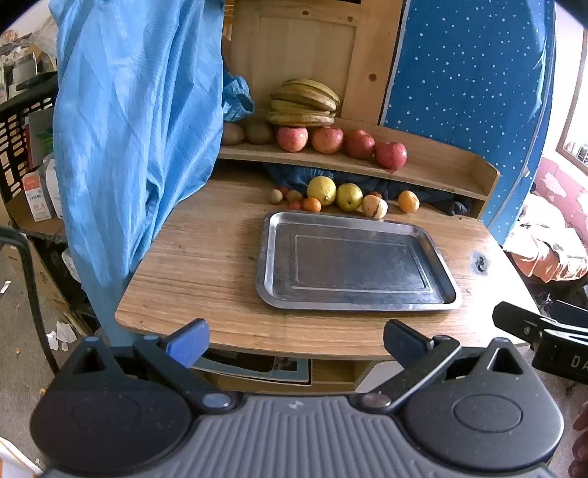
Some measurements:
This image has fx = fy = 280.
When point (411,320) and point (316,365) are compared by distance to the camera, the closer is point (411,320).
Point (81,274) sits 357 mm from the camera.
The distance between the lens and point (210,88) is 451 mm.
